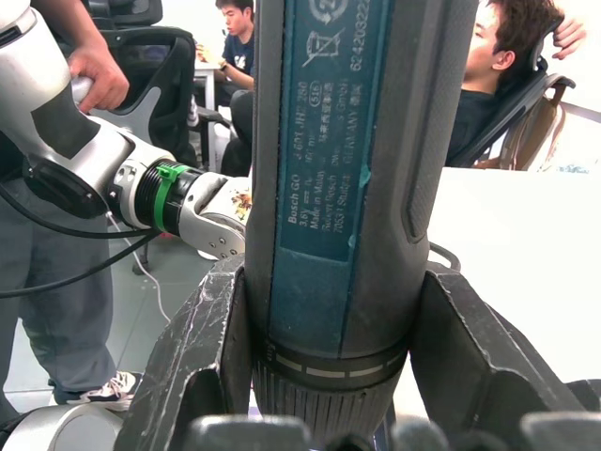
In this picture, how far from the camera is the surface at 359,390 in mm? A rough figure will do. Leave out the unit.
76
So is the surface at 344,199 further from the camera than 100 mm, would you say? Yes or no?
no
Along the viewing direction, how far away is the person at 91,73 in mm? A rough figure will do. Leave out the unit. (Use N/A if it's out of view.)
525
